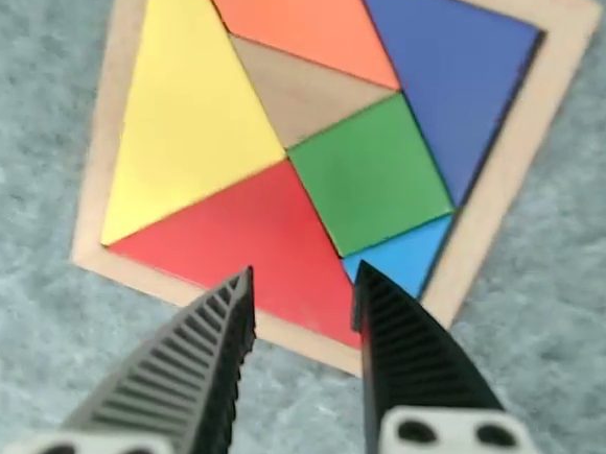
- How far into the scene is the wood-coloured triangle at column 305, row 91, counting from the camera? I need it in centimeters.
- 13.7 centimeters
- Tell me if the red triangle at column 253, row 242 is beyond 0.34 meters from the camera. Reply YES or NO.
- NO
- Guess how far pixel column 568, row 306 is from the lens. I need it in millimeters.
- 144 millimeters
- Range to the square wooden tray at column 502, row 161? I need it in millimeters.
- 134 millimeters
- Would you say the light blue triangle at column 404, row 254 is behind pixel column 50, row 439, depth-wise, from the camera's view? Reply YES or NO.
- YES
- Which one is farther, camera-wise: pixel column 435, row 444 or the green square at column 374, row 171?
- the green square at column 374, row 171
